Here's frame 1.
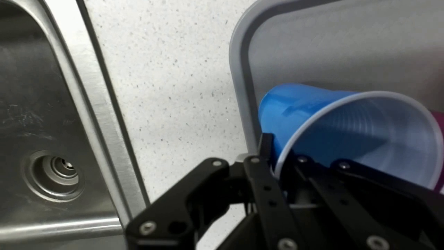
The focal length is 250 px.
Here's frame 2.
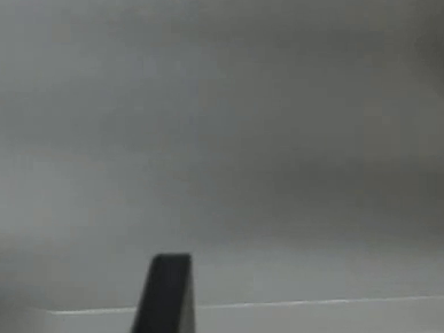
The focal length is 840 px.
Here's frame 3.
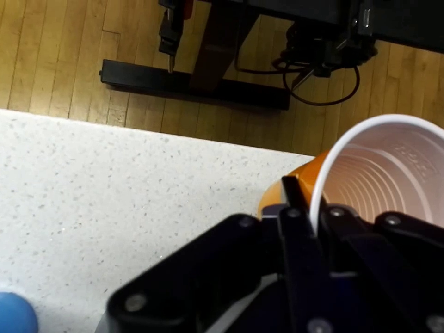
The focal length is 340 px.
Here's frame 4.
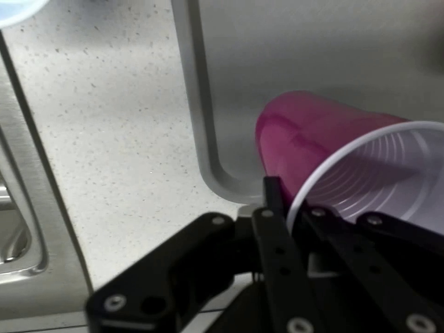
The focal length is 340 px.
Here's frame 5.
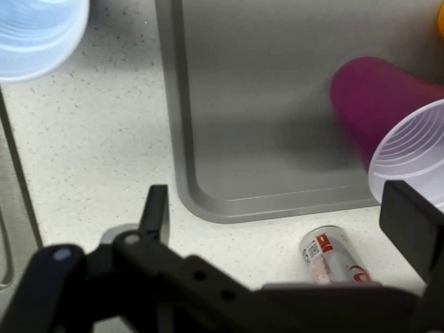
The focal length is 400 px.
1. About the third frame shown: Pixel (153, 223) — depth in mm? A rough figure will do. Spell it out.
two hundred ninety-five millimetres
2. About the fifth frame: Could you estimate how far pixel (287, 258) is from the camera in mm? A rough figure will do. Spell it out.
four hundred eighty-seven millimetres
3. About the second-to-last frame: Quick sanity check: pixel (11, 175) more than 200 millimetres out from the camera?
yes
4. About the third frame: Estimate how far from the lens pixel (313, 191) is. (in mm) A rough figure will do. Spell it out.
one hundred thirty-eight millimetres
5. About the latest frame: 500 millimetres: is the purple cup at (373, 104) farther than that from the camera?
no
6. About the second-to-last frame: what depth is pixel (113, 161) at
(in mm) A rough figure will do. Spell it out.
three hundred thirty-eight millimetres
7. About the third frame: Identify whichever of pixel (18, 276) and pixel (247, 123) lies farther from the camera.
pixel (247, 123)
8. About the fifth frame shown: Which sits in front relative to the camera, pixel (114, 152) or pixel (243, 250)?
pixel (114, 152)
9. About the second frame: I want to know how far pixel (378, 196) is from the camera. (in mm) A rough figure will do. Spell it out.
three hundred fifty millimetres
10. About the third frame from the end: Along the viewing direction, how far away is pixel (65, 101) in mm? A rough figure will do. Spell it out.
one thousand one hundred nine millimetres
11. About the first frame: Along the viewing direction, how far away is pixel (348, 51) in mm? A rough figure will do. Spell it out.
two hundred sixty-two millimetres
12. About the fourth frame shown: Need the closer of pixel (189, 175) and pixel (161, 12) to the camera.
pixel (161, 12)
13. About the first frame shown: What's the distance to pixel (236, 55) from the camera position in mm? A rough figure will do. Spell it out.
two hundred sixty-one millimetres
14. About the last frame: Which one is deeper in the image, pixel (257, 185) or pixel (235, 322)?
pixel (257, 185)
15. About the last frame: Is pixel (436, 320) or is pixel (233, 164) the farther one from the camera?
pixel (233, 164)
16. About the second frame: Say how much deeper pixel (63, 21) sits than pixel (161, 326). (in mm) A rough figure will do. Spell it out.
one hundred seventy-seven millimetres
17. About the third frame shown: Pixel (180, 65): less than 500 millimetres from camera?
no
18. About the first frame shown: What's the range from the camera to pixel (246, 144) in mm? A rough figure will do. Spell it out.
three hundred four millimetres
